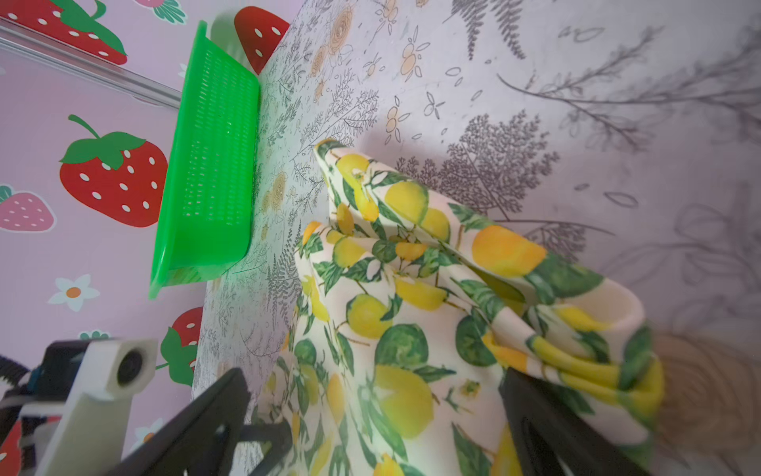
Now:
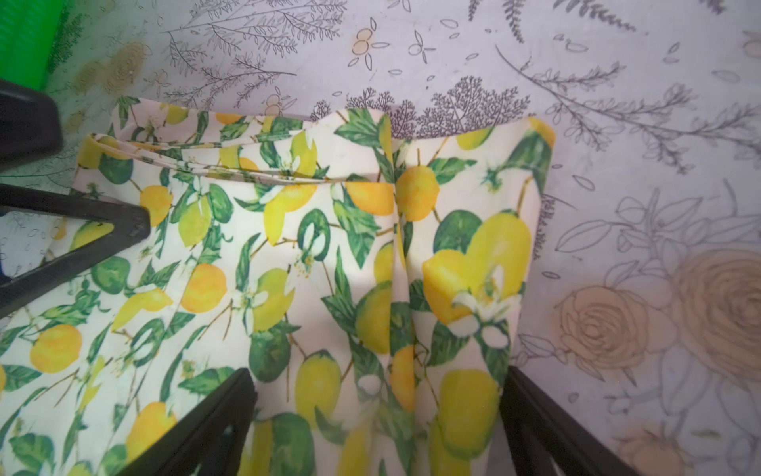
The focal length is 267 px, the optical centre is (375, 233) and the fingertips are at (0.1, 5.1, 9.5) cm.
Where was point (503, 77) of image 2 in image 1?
[509, 104]
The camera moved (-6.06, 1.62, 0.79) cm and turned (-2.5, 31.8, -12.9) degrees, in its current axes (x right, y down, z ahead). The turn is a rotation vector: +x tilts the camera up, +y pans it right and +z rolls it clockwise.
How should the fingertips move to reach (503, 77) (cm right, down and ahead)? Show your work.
Same point in image 1: (509, 104)
Lens distortion: small
Corrected for the turn = (509, 104) rotated by (2.5, -31.8, 12.9) degrees = (376, 121)
Disparity in x = 376 − 503 = -127 px
Pixels from centre = 376 − 375 = 1 px
Depth = (focal length × move right − pixels from centre × move ahead) / disparity = (267 × (-6.06) − 1 × 0.79) / (-127) = (-1618.02 − 0.79) / (-127) = -1618.81 / (-127) = 12.7 cm
Right of the camera ≈ 6.2 cm
Down from the camera ≈ -6.9 cm
From the fingertips = (right, down, depth) − fingertips = (6.2, -6.9, 12.7) − (0.1, 5.1, 9.5) = (6.1, -12.0, 3.2) cm
Between the fingers? no
